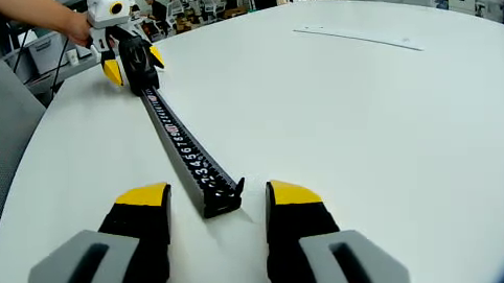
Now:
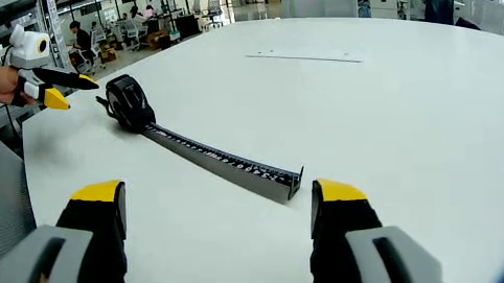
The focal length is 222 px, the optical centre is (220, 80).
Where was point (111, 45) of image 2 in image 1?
[188, 18]
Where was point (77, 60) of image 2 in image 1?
[151, 29]
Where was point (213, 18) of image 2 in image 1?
[293, 0]
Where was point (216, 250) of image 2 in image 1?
hidden
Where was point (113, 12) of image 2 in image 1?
out of view
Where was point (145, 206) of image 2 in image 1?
[93, 164]
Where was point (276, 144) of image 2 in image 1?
[256, 135]
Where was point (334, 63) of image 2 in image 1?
[387, 48]
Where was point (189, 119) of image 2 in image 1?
[191, 88]
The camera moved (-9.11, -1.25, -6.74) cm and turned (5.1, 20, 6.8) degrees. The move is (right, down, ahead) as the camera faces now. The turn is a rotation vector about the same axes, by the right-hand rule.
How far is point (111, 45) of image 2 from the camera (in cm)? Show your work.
Same point in image 1: (188, 18)
Lens distortion: too large to triangulate
Estimated depth ~ 498.9 cm
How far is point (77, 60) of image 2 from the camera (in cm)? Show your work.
Same point in image 1: (151, 29)
Lens distortion: too large to triangulate
Estimated depth ~ 372.6 cm
